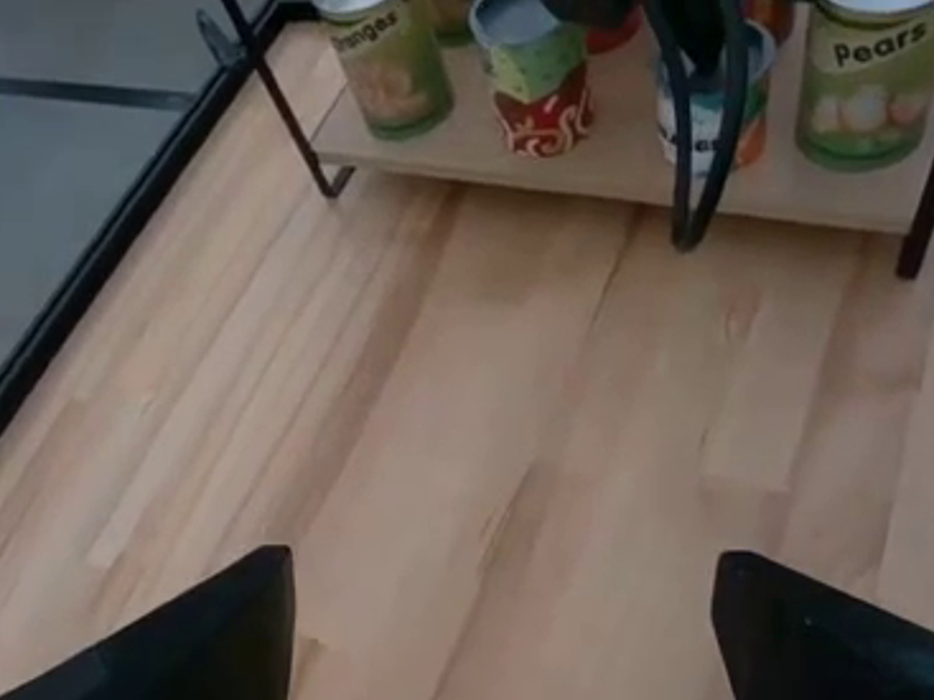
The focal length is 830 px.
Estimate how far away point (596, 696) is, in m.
0.408
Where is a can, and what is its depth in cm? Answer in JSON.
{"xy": [380, 87], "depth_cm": 53.7}
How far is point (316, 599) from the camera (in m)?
0.472
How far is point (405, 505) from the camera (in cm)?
48.5
